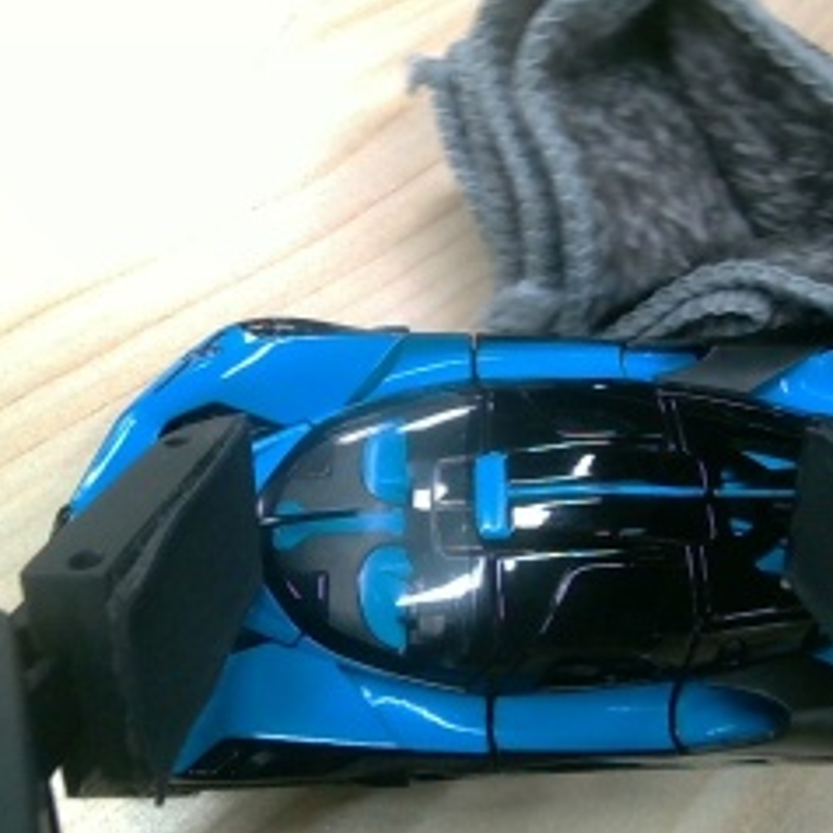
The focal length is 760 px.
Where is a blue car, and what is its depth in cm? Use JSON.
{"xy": [526, 610], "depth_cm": 8.5}
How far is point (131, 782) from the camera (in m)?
0.066
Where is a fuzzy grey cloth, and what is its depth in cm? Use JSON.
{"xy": [715, 197], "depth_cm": 13.1}
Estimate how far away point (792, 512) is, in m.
0.089
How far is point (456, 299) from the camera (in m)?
0.155
